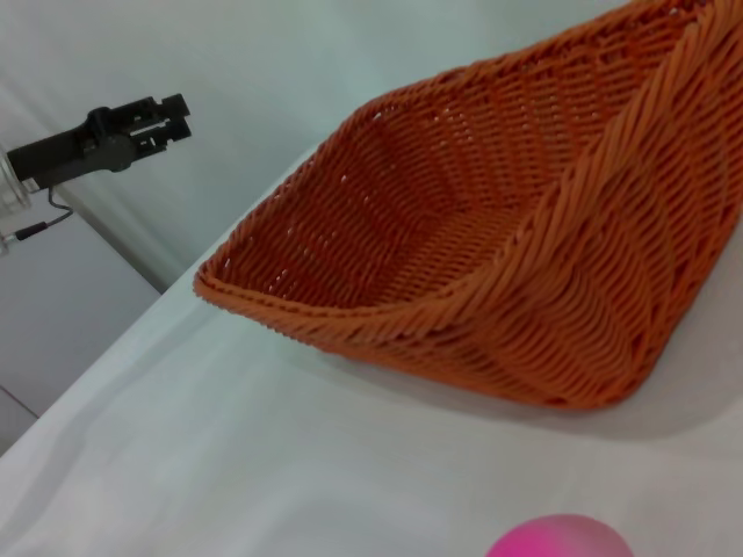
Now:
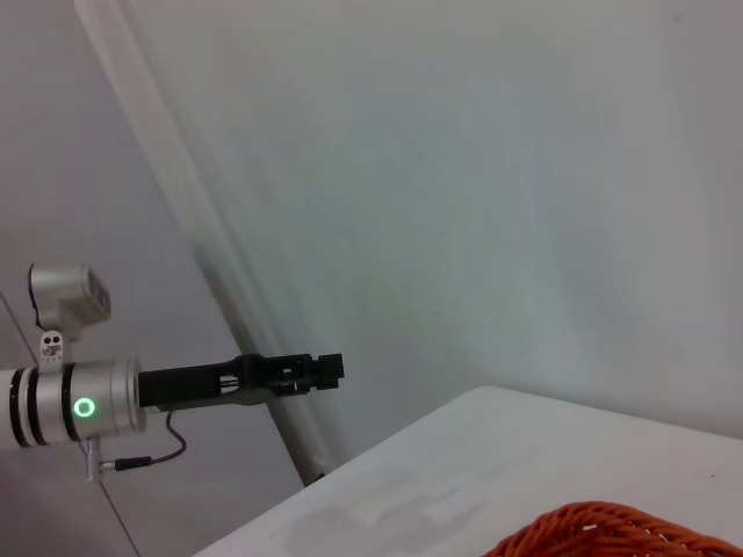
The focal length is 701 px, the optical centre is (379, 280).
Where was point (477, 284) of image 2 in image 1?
[281, 43]
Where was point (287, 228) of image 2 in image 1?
[98, 71]
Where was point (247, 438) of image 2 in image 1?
[137, 302]
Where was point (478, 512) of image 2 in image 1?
hidden
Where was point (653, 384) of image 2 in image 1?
[430, 63]
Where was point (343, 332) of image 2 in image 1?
[187, 155]
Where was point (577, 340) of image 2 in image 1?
[369, 54]
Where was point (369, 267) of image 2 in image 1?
[188, 74]
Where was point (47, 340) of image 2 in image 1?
out of view
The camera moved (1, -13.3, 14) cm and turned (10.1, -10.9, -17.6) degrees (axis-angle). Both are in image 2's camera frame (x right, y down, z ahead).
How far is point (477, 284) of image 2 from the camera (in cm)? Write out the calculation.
Same point in image 1: (281, 43)
Lens distortion: small
Corrected for the turn = (281, 43) rotated by (-10.1, 10.9, 17.6) degrees = (469, 175)
Parallax in y = 175 - 284 = -109 px
Pixels from centre = 175 - 280 = -105 px
Depth = (focal length · move down - pixels from centre · move ahead) / parallax = (701 · (-13.3) - (-105) · 14) / (-109) = (-9323.3 - (-1470)) / (-109) = -7853.3 / (-109) = 72.0 cm
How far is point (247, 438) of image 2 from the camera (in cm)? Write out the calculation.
Same point in image 1: (137, 302)
Lens distortion: small
Corrected for the turn = (137, 302) rotated by (-10.1, 10.9, 17.6) degrees = (261, 370)
Parallax in y = 370 - 438 = -68 px
Pixels from centre = 370 - 280 = 90 px
Depth = (focal length · move down - pixels from centre · move ahead) / parallax = (701 · (-13.3) - 90 · 14) / (-68) = (-9323.3 - 1260) / (-68) = -10583.3 / (-68) = 155.6 cm
